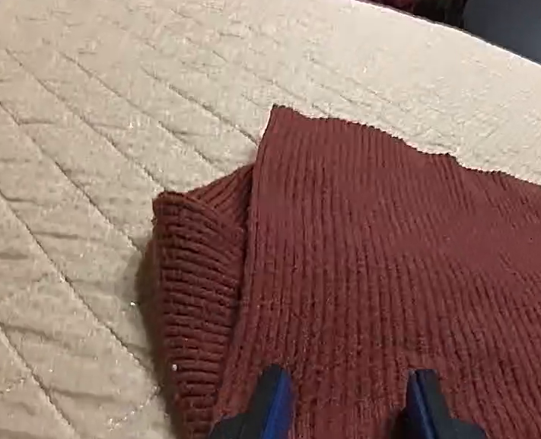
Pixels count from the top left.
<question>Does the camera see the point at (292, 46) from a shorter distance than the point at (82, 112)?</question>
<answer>No.</answer>
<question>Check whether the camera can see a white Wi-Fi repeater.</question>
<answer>No.</answer>
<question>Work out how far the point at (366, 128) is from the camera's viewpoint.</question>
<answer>About 22.5 centimetres.</answer>
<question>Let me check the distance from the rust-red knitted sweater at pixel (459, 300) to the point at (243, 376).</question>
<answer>About 8.2 centimetres.</answer>
